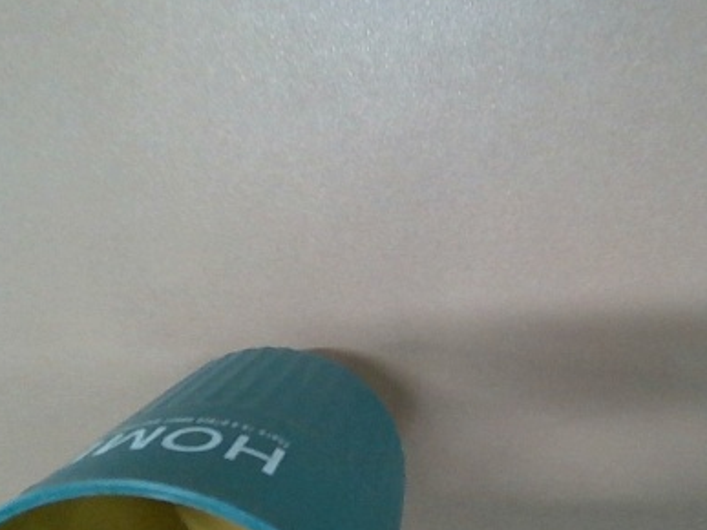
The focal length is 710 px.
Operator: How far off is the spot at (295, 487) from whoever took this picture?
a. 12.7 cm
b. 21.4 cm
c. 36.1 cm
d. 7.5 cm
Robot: a.
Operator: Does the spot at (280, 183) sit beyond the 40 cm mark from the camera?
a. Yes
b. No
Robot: b.
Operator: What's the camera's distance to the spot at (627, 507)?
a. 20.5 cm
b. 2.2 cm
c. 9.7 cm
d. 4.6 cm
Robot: a.
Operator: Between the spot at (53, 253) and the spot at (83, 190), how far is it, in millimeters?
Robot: 24 mm
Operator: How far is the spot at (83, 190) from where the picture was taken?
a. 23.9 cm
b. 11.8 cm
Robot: a.
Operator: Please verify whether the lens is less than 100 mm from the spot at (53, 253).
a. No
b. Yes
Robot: a.
